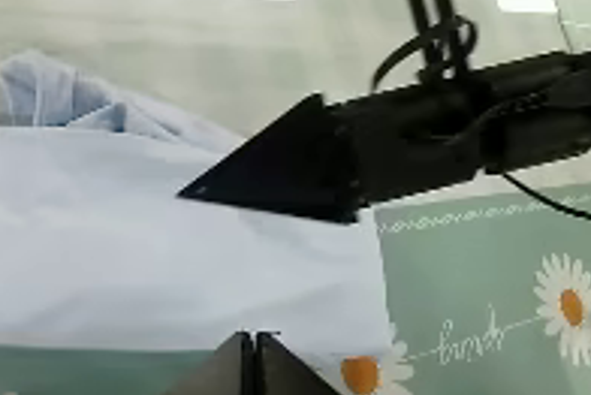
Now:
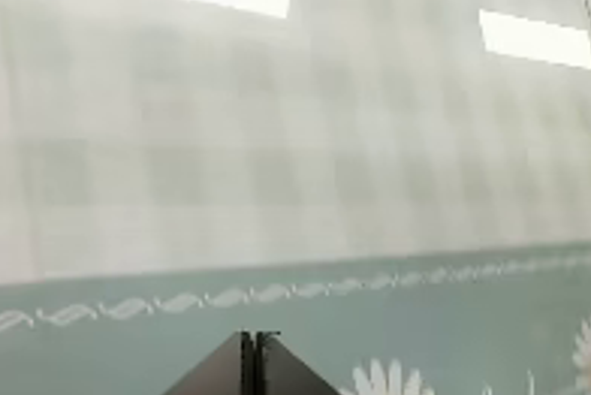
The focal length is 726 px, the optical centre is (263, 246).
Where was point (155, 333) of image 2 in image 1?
[144, 285]
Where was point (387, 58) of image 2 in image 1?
[343, 39]
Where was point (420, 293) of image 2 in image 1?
[381, 242]
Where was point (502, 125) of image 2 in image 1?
hidden
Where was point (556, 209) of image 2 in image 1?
hidden
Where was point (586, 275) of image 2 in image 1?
[548, 217]
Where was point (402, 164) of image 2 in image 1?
hidden
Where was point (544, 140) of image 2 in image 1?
hidden
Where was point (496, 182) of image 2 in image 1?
hidden
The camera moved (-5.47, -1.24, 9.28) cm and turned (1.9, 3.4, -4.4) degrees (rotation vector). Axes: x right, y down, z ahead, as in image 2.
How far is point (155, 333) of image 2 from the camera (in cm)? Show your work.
Match in image 1: (144, 285)
Lens distortion: small
With the camera's turn undone = (144, 285) rotated by (-1.9, -3.4, 4.4) degrees = (95, 299)
Shift in x = 95 - 155 = -60 px
Pixels from centre = 95 - 263 = -168 px
Depth = (focal length × move right - pixels from centre × move ahead) / shift = (726 × (-5.47) - (-168) × 9.28) / (-60) = (-3971.22 - (-1559.04)) / (-60) = -2412.18 / (-60) = 40.2 cm
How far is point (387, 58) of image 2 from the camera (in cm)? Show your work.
Match in image 1: (343, 39)
Lens distortion: small
With the camera's turn undone = (343, 39) rotated by (-1.9, -3.4, 4.4) degrees = (314, 71)
Shift in x = 314 - 387 = -73 px
Pixels from centre = 314 - 263 = 51 px
Depth = (focal length × move right - pixels from centre × move ahead) / shift = (726 × (-5.47) - 51 × 9.28) / (-73) = (-3971.22 - 473.28) / (-73) = -4444.5 / (-73) = 60.9 cm
